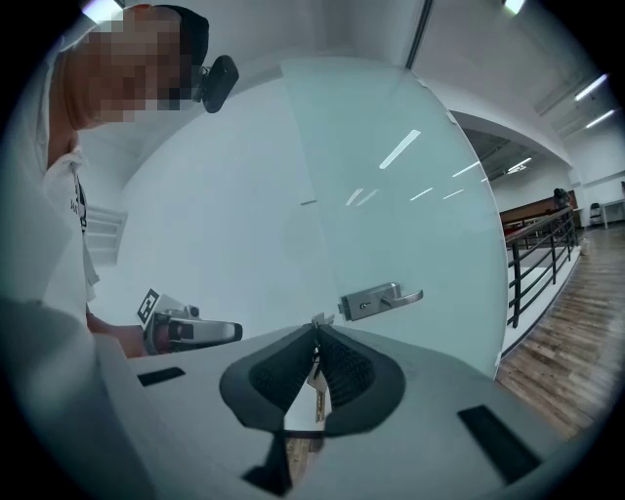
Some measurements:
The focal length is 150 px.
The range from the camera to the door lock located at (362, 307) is 14.7 in.
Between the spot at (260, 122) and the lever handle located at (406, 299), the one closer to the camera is the lever handle located at (406, 299).
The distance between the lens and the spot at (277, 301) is 23.0 in.
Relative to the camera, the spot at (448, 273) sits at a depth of 15.9 in.
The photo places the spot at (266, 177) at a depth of 25.0 in.
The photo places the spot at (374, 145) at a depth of 17.4 in.
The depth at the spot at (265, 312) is 23.1 in.
